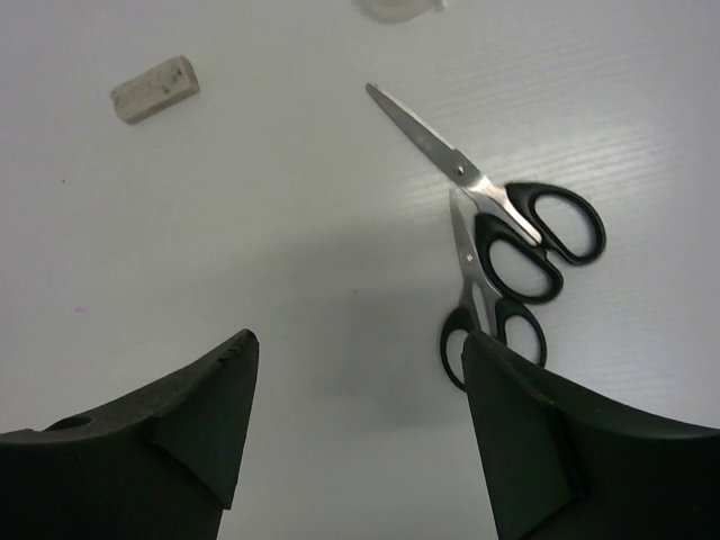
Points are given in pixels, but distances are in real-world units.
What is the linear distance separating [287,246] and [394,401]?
0.114 metres

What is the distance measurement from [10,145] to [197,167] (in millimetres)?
143

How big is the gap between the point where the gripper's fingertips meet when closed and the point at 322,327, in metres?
0.126

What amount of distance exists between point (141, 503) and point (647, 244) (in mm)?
249

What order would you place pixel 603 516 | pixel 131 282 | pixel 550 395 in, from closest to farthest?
pixel 603 516, pixel 550 395, pixel 131 282

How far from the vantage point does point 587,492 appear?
67 mm

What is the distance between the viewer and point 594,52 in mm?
224

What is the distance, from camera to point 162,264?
0.288m

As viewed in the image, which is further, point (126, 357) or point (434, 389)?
point (126, 357)

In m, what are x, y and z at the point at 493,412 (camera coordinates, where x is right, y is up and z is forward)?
(0.033, -0.036, 0.114)

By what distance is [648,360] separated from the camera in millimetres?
237

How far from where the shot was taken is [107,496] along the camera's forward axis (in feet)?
0.203

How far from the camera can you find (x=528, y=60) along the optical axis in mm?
231

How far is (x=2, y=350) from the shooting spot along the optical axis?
1.061ft

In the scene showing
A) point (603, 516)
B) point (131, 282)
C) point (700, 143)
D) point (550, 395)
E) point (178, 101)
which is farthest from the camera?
point (131, 282)

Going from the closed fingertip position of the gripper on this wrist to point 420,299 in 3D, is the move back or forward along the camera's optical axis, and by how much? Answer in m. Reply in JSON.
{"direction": "forward", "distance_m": 0.109}

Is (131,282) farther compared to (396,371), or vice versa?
(131,282)

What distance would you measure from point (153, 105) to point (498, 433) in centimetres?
26.8

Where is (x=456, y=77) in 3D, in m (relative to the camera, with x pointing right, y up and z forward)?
(0.049, 0.106, 0.239)

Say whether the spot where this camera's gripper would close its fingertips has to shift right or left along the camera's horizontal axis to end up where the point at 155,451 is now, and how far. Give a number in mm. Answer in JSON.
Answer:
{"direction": "left", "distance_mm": 34}

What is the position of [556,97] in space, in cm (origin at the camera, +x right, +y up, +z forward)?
(10.0, 9.2, 23.0)

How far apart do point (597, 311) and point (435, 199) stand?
107mm

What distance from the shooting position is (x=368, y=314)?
265mm

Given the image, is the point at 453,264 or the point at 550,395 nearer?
the point at 550,395

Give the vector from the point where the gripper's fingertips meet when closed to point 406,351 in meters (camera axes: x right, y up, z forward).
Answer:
(0.026, -0.023, 0.114)

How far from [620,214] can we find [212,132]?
23.8 cm

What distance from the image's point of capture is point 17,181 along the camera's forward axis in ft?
0.994
